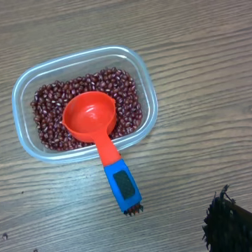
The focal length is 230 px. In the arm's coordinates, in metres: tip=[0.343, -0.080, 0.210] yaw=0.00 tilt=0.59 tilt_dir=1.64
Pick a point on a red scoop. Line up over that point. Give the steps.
Red scoop: at (90, 117)
Where the gripper would land: (106, 182)
Gap right in the image ≈ -0.022 m
Gap up in the image ≈ 0.076 m
Image right, in the arm's axes = (cos(yaw), sin(yaw)) = (cos(0.00), sin(0.00)) = (1.000, 0.000)
Image up, in the arm's axes = (-sin(yaw), cos(yaw)) = (0.000, 1.000)
Move = gap right · image right + gap up · image up = -0.022 · (1.000, 0.000) + 0.076 · (0.000, 1.000) = (-0.022, 0.076) m
Target = tip + move = (0.343, -0.080) + (-0.022, 0.076) = (0.321, -0.004) m
Length of the move = √((-0.022)² + 0.076²) = 0.079 m
Lined up already (within 0.02 m)? 0.079 ≥ 0.02, so no
